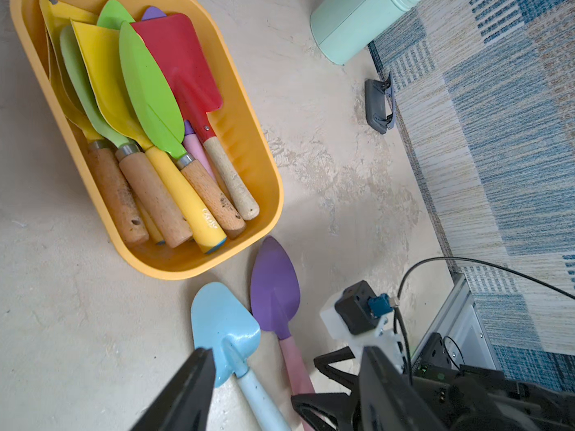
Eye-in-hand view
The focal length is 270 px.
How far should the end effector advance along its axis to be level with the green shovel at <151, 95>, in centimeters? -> Estimated 20.7 cm.
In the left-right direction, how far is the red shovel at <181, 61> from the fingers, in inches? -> Should be 4.3 in to the left.
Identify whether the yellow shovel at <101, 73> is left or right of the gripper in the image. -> Should be left.
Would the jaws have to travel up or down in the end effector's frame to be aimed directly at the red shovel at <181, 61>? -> For pointing at the red shovel at <181, 61>, the required vertical shift in the gripper frame is up.
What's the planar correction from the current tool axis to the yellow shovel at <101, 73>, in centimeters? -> It's 15.4 cm to the left and 7.7 cm up in the gripper's frame.
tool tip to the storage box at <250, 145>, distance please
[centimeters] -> It's 23.5 cm.
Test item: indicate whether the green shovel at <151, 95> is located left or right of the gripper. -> Left!
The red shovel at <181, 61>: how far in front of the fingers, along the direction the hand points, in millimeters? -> Around 247 mm to go.
